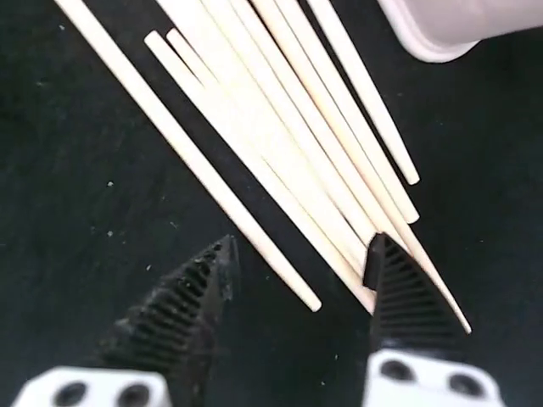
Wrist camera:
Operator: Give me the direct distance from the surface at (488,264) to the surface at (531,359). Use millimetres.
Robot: 59 millimetres
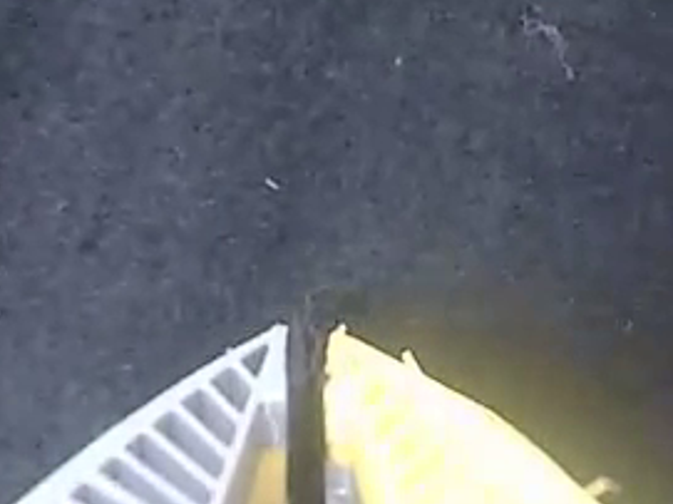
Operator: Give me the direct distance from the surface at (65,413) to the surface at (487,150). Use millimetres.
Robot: 57 millimetres
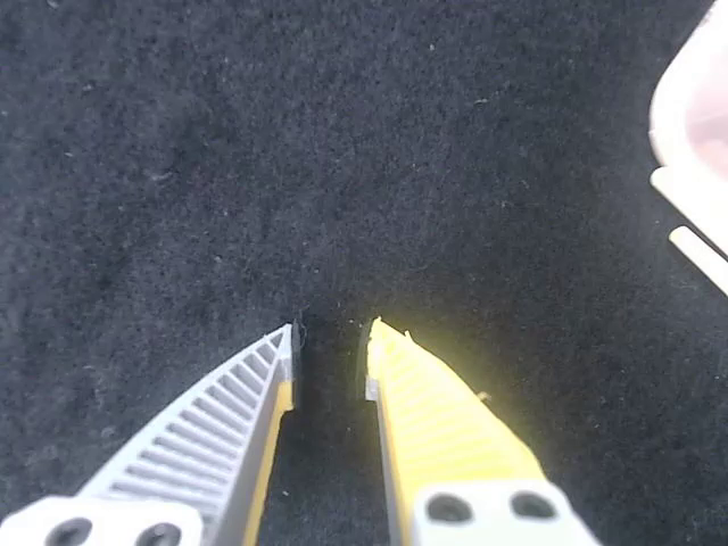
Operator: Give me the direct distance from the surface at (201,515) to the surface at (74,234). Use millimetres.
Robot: 73 millimetres
